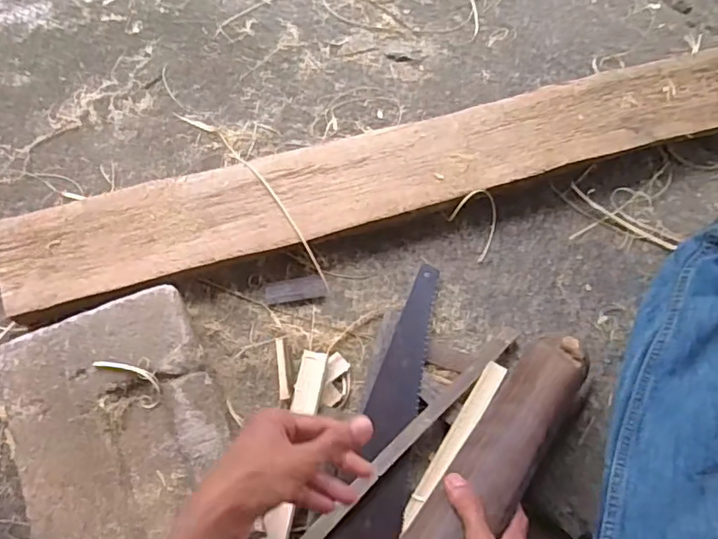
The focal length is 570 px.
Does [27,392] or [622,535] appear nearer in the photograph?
[622,535]

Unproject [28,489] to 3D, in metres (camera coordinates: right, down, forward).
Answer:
(-0.314, 0.209, 0.512)

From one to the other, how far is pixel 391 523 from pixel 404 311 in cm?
24.0

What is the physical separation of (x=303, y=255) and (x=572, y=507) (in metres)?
0.421

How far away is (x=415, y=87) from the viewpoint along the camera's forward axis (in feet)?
2.885

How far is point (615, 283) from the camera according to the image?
766 mm

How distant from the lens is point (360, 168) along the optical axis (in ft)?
2.445

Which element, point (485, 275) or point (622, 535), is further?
point (485, 275)

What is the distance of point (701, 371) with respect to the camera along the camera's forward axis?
600 millimetres

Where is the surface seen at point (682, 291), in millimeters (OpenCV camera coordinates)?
(361, 26, 674)

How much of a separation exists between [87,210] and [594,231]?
66.4 cm

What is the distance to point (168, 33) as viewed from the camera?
888 mm

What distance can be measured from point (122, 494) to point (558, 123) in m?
0.693

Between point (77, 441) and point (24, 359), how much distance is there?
4.21 inches

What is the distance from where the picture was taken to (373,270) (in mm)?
748

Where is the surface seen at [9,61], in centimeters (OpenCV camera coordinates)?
(-54.0, -32.1, 83.5)

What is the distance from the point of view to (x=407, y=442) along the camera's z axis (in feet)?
2.048

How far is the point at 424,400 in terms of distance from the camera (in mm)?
659

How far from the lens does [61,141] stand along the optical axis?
78.6 cm

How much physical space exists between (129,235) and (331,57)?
0.430m

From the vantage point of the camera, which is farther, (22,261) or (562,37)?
(562,37)

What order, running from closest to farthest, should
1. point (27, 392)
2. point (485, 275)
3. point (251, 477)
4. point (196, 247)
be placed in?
point (251, 477) < point (27, 392) < point (196, 247) < point (485, 275)

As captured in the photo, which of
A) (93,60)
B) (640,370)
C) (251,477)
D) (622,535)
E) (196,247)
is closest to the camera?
(251,477)
